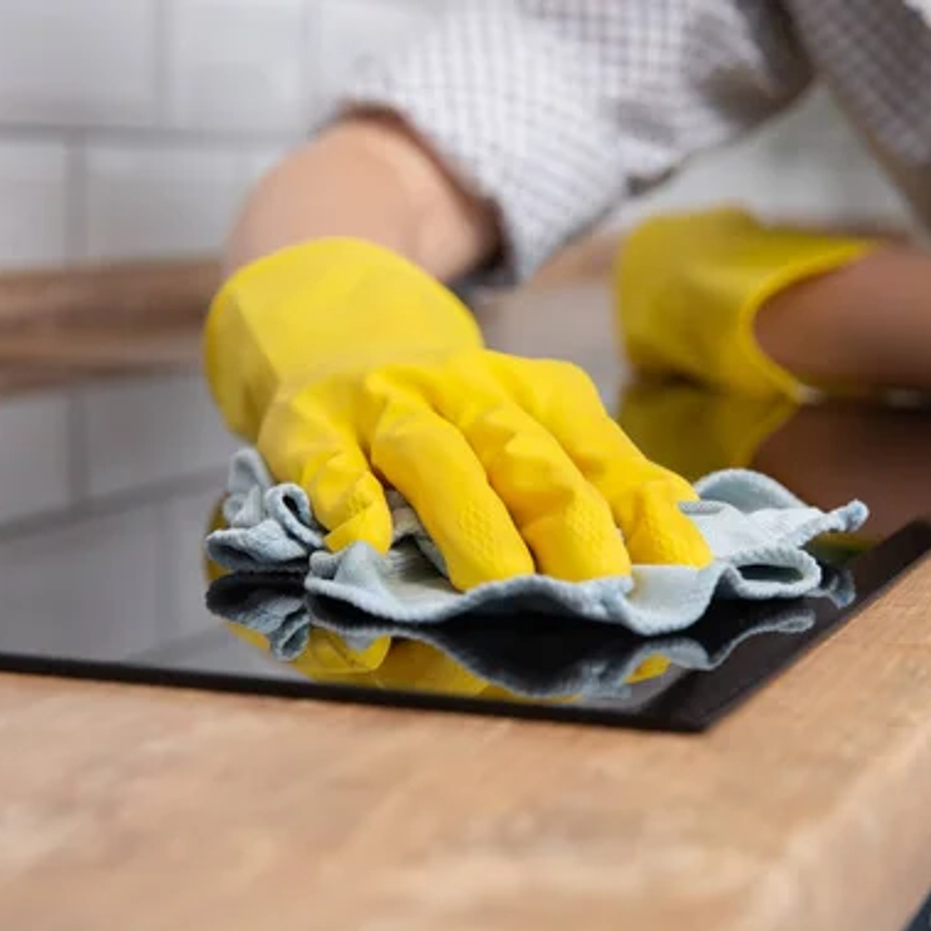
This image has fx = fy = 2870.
**Jaw opening for the yellow rubber glove at [433, 423]? (in meters) Round it. Just the number.**
0.10

**Can you tell how far the folded cleaning cloth at [637, 600] is from the camera? (in meters) Round it. Just the number.**
1.05

**What's the overall length of the folded cleaning cloth at [637, 600]? (in meters) Round it. Just the number.**
0.25

**At what distance from the camera does the yellow rubber glove at [433, 423] appear? (in meters) Round it. Just the number.**
1.12

